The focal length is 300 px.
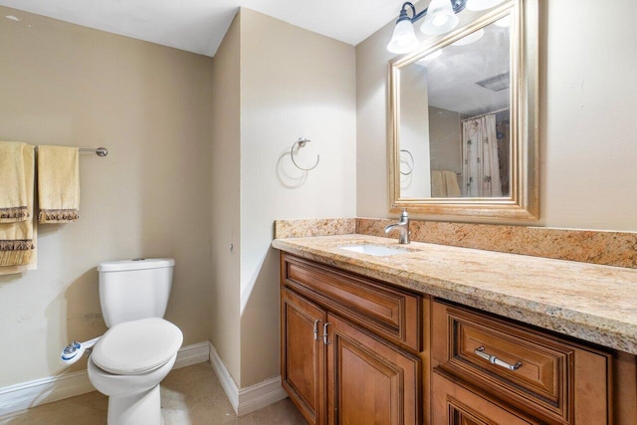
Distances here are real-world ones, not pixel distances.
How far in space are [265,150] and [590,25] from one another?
141 centimetres

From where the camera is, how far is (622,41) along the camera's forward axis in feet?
3.07

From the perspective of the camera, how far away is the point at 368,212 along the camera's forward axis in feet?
6.26

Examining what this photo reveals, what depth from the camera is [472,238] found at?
52.1 inches

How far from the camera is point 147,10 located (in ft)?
5.33

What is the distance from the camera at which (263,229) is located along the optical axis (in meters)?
1.66

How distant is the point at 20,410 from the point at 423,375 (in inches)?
84.7

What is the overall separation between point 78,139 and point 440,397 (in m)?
2.20

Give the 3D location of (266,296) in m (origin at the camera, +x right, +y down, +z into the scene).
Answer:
(-0.30, 0.47, 1.69)

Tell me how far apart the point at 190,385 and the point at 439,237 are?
1.72 meters

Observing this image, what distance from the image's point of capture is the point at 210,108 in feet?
7.06

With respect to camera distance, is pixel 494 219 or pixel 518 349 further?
pixel 494 219

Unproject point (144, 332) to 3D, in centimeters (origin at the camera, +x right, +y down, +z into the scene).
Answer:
(-88, 61, 151)

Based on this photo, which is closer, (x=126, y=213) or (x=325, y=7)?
(x=325, y=7)

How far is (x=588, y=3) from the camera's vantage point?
3.29ft

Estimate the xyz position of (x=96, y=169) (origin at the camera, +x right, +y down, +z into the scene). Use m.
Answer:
(-1.35, -0.26, 1.81)

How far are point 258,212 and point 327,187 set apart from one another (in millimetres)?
485

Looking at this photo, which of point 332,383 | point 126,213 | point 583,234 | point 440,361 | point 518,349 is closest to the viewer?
point 518,349

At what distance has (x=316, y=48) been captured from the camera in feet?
6.04

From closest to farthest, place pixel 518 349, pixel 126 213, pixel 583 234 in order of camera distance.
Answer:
pixel 518 349 → pixel 583 234 → pixel 126 213

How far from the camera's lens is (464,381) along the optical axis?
2.40 feet

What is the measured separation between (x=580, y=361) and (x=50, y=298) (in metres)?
2.34
